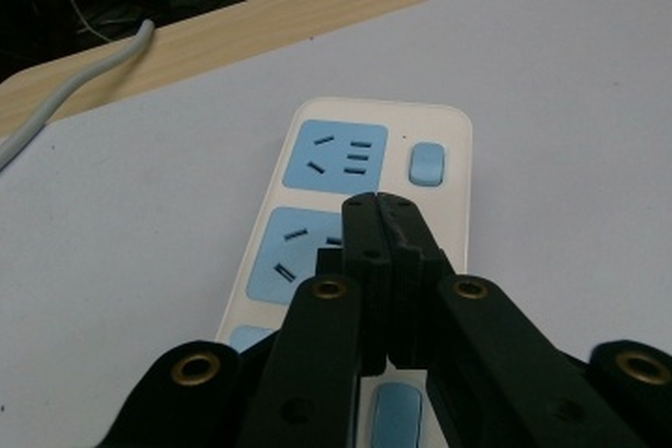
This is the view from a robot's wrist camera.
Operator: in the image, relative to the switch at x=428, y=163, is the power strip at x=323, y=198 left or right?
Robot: Left.
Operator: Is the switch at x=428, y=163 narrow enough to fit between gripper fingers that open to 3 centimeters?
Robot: Yes.
